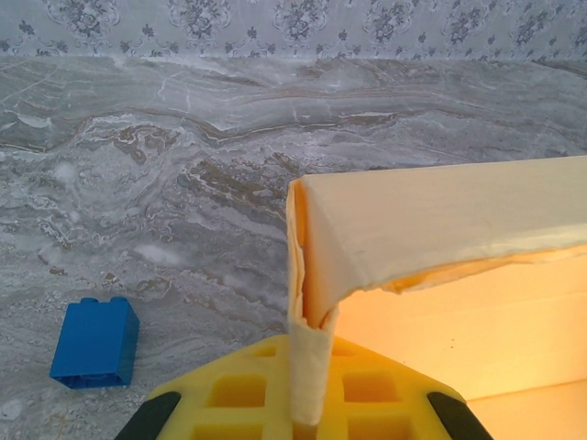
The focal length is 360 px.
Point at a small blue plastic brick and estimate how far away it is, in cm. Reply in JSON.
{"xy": [94, 341], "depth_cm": 18.7}
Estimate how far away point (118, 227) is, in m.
0.264
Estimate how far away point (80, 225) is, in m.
0.261
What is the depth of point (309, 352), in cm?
6.0
